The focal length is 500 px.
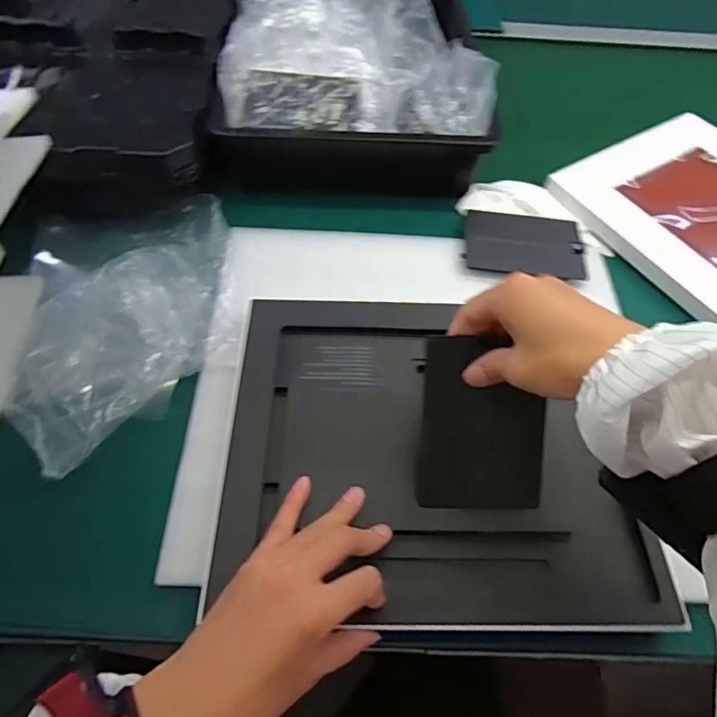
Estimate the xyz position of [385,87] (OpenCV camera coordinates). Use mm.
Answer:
(30, -302, 547)

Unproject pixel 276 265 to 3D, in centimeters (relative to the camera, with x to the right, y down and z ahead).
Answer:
(-7.8, -9.0, 47.5)

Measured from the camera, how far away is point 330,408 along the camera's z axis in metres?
0.384

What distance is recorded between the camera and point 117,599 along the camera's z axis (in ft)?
1.689

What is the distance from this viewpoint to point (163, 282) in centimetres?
43.6

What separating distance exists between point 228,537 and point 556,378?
0.228 m

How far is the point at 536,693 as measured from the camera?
0.711 meters

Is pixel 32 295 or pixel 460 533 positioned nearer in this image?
pixel 460 533

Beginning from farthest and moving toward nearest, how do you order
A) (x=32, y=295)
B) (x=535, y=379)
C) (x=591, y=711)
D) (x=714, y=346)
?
(x=591, y=711) > (x=32, y=295) > (x=535, y=379) > (x=714, y=346)

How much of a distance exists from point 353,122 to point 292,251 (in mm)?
147

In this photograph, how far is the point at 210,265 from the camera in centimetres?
47.4

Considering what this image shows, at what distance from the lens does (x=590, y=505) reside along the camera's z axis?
0.345 metres

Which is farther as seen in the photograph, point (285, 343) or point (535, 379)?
point (285, 343)

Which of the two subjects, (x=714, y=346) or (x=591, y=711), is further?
(x=591, y=711)

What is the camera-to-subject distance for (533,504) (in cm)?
34.5

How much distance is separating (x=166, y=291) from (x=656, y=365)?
1.222ft

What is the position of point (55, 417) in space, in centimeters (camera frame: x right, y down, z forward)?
(-23.1, 4.5, 38.4)

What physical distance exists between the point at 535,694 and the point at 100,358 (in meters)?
0.720

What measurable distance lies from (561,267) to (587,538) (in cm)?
25.3

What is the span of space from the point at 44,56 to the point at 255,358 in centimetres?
53.8

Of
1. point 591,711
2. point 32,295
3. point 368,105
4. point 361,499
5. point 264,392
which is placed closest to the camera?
point 361,499

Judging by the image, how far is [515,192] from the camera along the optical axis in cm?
53.7

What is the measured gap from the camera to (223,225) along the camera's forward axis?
49.4cm
